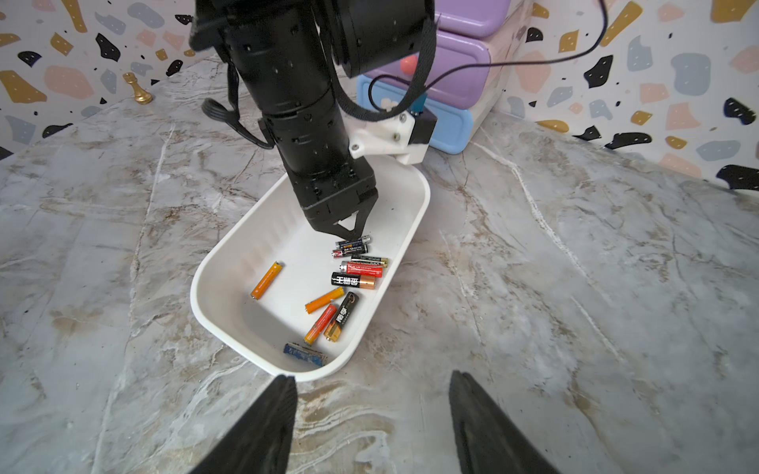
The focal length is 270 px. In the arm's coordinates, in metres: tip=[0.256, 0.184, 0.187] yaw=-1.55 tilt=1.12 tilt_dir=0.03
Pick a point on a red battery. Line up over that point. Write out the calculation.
Red battery: pixel (354, 269)
Spot straight below the gripper: (378, 427)
Offset right in the picture ~ -0.027 m
Offset up in the picture ~ 0.139 m
Picture right, in the arm's axes = (cos(yaw), sin(yaw)) = (cos(-1.55), sin(-1.55)) = (0.021, -1.000)
Picture up, in the arm's axes = (-sin(yaw), cos(yaw)) = (1.000, 0.021)
Move = offset right * picture right + offset up * picture up = -0.027 * (0.021, -1.000) + 0.139 * (1.000, 0.021) = (0.138, 0.030) m
Goal = tip + move = (0.256, 0.184) + (0.138, 0.030) = (0.394, 0.214) m
Distance to move = sqrt(0.138**2 + 0.030**2) = 0.141 m
Lined up before moving (within 0.02 m)? 0.141 >= 0.02, so no
